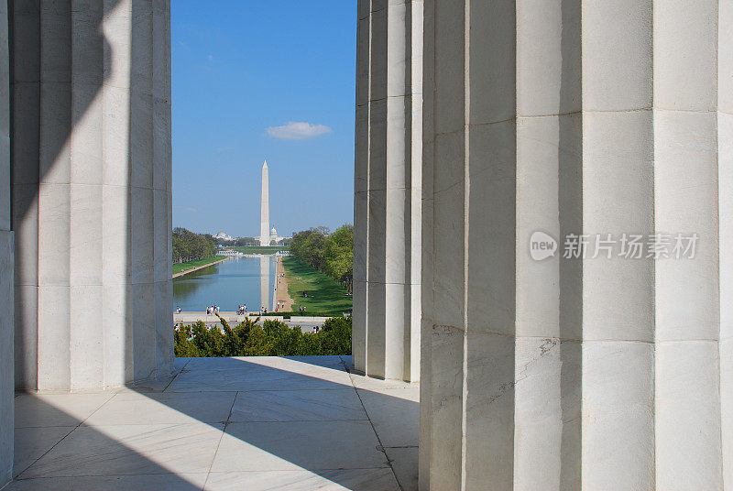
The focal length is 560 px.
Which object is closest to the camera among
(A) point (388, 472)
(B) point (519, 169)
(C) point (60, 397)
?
(B) point (519, 169)

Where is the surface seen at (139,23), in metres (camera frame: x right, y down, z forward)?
(-6.49, -6.35, 16.14)

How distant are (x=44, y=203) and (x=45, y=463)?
301 inches

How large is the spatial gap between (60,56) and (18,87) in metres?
1.37

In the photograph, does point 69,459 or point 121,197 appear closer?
point 69,459

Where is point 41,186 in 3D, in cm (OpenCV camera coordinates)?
(-865, -157, 1502)

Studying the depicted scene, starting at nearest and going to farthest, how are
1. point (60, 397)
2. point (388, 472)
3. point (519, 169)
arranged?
point (519, 169) → point (388, 472) → point (60, 397)

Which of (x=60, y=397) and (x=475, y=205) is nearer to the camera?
(x=475, y=205)

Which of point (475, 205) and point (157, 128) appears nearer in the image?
point (475, 205)

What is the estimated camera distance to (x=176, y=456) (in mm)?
10273

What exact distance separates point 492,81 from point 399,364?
35.6 ft

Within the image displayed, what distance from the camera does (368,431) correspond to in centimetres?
1174

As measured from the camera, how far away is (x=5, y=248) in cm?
917

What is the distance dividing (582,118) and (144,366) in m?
13.9

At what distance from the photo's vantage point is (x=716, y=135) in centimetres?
641

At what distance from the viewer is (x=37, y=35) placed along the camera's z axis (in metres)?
15.3

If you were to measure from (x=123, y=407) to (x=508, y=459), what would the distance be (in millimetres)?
10165

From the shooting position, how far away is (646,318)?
21.0ft

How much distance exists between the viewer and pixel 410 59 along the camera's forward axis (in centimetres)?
1602

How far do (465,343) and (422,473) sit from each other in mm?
2491

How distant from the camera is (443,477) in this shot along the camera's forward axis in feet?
25.8

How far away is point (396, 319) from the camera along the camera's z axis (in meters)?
16.5

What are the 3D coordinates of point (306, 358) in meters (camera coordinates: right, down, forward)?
(-2.08, 3.92, 19.56)
